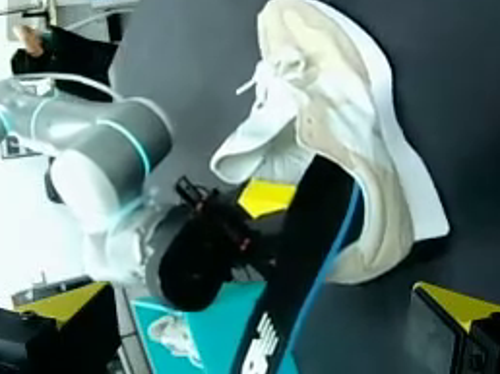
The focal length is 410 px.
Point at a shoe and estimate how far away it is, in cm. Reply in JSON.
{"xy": [320, 82], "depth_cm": 33.0}
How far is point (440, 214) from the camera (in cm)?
31.7
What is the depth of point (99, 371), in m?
0.085
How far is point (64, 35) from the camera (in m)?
2.161
